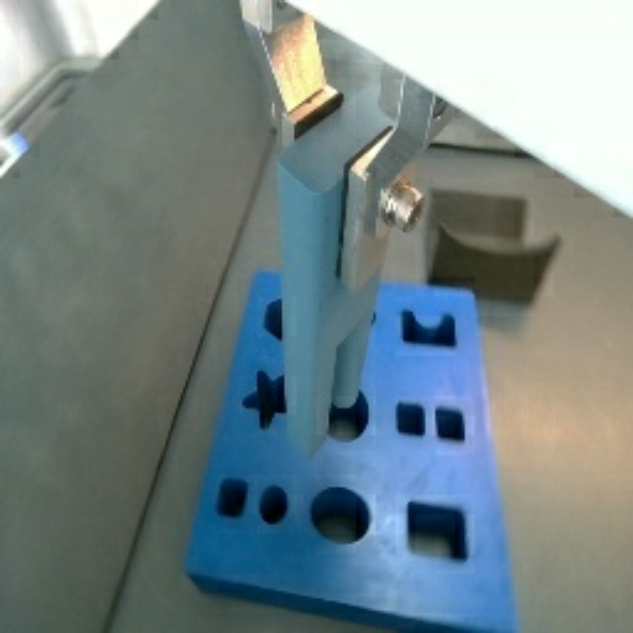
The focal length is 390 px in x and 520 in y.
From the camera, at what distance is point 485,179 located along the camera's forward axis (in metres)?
0.559

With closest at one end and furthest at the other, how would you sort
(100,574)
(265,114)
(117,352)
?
(100,574), (117,352), (265,114)

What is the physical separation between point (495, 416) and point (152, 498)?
0.334 metres

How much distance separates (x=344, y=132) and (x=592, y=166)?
2.95 inches

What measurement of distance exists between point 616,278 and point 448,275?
0.208 meters

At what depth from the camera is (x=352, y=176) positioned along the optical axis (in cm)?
11.3

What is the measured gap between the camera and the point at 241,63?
2.011 ft

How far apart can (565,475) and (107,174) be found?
0.494 metres

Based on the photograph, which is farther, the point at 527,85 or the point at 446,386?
the point at 446,386

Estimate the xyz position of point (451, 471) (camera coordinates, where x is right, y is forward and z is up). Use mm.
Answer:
(112, 305, -90)

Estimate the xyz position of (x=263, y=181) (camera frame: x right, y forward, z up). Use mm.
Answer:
(-68, 579, 154)

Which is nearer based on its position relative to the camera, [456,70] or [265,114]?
[456,70]

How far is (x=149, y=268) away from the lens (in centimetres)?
40.7

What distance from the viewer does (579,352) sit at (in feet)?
1.348

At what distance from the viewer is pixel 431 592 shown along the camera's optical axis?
0.265m

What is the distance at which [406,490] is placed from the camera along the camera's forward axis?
0.300 metres

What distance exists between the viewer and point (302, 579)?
0.273m

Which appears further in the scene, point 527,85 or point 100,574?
point 100,574

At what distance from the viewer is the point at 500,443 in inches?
14.41

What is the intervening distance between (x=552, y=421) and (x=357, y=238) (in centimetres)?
35.0

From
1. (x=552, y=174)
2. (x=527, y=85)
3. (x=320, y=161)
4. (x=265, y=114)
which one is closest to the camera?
(x=527, y=85)

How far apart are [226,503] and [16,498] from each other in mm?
151

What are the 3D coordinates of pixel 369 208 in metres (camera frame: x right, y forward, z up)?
(0.018, 0.114, 0.024)
